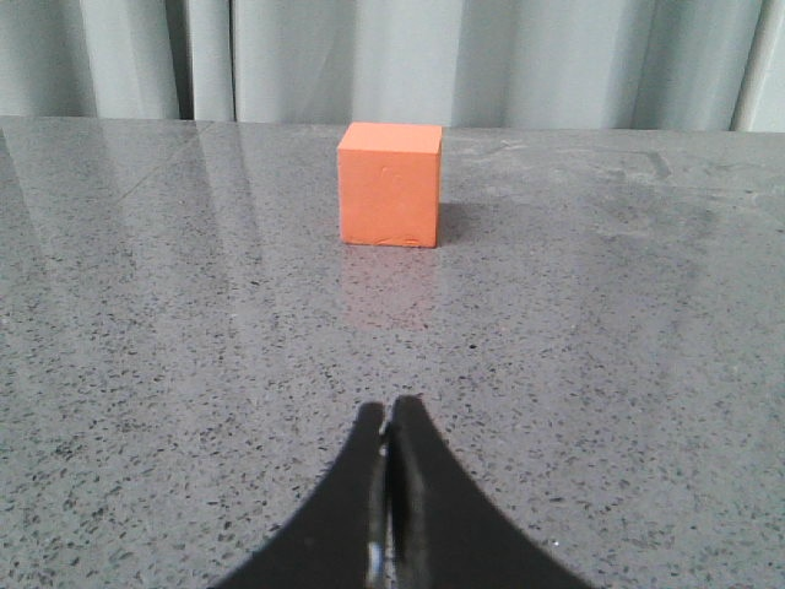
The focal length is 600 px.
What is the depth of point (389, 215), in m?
0.364
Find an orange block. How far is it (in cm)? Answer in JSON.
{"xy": [388, 162], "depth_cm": 34.8}
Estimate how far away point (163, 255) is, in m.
0.358
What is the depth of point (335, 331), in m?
0.289
